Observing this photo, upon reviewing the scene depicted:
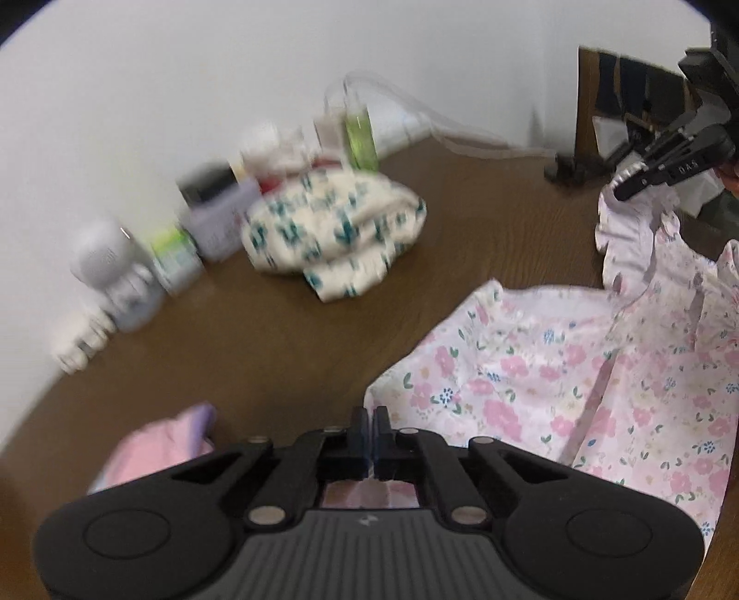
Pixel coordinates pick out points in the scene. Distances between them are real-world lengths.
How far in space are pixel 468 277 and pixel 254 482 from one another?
256 millimetres

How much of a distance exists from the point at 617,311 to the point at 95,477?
1.571 ft

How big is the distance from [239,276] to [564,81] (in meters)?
1.202

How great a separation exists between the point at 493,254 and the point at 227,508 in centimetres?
30.3

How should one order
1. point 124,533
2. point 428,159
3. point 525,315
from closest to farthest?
point 124,533
point 525,315
point 428,159

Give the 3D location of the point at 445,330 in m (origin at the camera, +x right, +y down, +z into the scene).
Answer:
(0.051, -0.003, 0.232)

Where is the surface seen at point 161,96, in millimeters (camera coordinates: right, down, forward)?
(-259, -298, 293)

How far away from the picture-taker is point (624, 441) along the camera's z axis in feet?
0.549

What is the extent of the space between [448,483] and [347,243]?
0.234 m

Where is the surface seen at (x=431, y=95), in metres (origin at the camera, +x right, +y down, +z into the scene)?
(0.123, -0.488, 0.571)

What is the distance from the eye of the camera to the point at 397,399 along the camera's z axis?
208 mm

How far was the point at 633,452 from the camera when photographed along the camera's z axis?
0.530 feet

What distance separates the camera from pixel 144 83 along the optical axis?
267mm

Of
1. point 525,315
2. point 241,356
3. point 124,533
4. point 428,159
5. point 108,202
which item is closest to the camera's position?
point 124,533

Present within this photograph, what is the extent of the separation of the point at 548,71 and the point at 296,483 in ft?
4.366

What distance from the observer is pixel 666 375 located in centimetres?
18.4

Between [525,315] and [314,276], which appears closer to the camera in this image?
[525,315]

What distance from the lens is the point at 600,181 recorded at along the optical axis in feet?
1.198

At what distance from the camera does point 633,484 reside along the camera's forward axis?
0.490 feet

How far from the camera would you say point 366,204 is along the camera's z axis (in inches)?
10.74

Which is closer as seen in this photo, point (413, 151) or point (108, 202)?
point (108, 202)

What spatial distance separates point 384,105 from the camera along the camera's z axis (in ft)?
1.700

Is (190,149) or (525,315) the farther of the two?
(190,149)
